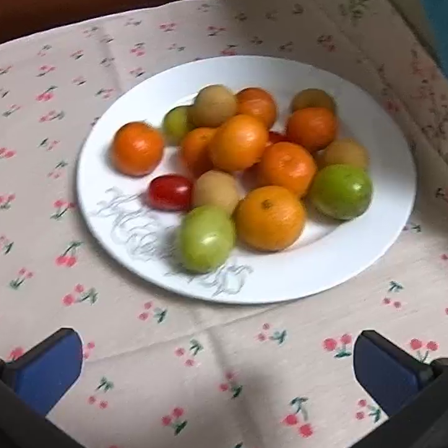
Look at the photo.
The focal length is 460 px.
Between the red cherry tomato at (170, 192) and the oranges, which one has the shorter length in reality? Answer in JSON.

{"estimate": "red cherry tomato"}

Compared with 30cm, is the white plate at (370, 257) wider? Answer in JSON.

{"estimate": false}

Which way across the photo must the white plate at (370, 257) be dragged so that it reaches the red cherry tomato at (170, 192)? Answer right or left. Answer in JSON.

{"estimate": "left"}

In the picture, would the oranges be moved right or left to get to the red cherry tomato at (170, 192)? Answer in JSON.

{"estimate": "left"}

